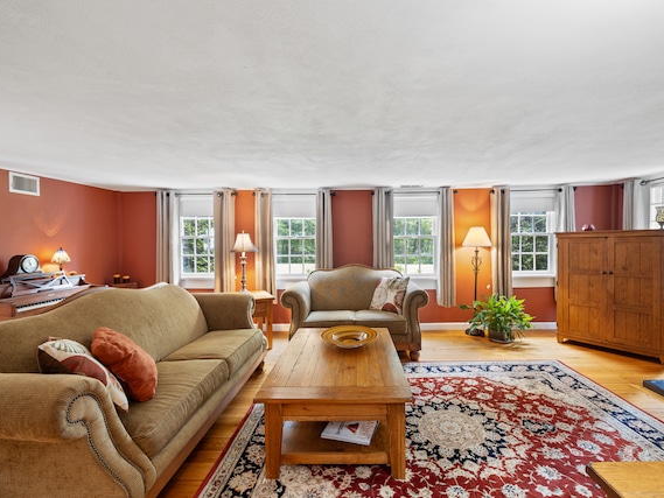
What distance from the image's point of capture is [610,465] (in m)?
1.05

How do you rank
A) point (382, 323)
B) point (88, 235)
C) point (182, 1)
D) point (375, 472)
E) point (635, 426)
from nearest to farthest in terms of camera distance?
1. point (182, 1)
2. point (375, 472)
3. point (635, 426)
4. point (382, 323)
5. point (88, 235)

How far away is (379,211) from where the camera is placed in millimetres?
4678

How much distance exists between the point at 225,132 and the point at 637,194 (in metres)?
5.41

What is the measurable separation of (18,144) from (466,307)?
5.29 m

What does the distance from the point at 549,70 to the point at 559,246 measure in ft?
11.1

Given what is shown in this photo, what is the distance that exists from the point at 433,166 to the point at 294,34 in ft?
8.21

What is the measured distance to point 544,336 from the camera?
14.1ft

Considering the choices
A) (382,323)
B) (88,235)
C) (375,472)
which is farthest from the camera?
(88,235)

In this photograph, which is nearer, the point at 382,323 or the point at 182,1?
the point at 182,1

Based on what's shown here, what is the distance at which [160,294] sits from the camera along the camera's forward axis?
9.47ft

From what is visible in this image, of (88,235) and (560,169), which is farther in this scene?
(88,235)

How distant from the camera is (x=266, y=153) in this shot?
2.98m

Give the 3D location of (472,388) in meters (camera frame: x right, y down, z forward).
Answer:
(1.31, 1.30, 2.77)

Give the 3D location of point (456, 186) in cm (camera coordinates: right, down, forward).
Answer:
(193, -97, 459)

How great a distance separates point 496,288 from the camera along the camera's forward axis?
180 inches

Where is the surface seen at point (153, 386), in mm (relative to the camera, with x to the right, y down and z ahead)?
(-999, 776, 1777)

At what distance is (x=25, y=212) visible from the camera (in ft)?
12.8

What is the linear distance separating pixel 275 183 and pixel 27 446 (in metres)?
3.61

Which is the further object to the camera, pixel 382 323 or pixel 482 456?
pixel 382 323

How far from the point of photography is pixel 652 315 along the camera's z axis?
128 inches

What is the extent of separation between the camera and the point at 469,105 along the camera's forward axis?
1897 mm

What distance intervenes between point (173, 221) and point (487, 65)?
484 centimetres
